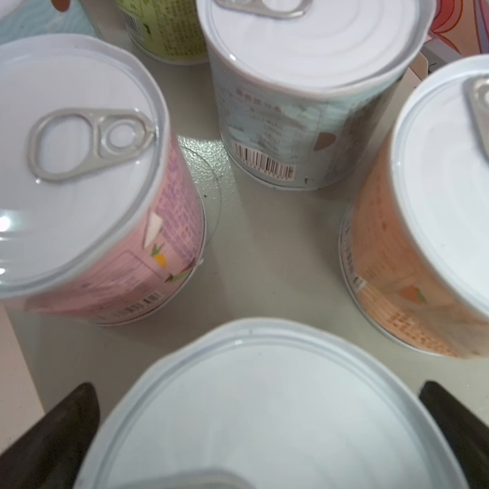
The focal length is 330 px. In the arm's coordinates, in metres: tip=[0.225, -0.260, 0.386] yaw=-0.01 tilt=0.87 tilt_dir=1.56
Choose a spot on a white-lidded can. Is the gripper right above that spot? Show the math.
White-lidded can: at (40, 198)
Where the gripper would land: (252, 407)
Error right in the picture ≈ -0.054 m
Error up in the picture ≈ 0.047 m
Picture right, in the arm's axes = (cos(yaw), sin(yaw)) = (cos(-0.01), sin(-0.01)) = (1.000, -0.010)
Picture up, in the arm's axes = (-sin(yaw), cos(yaw)) = (0.010, 1.000)
Move = error right × picture right + error up × picture up = -0.054 × (1.000, -0.010) + 0.047 × (0.010, 1.000) = (-0.054, 0.048) m
Goal = tip + move = (0.225, -0.260) + (-0.054, 0.048) = (0.171, -0.212) m
Length of the move = √((-0.054)² + 0.048²) = 0.072 m
Lined up (within 0.02 m)? 0.072 ≥ 0.02, so no
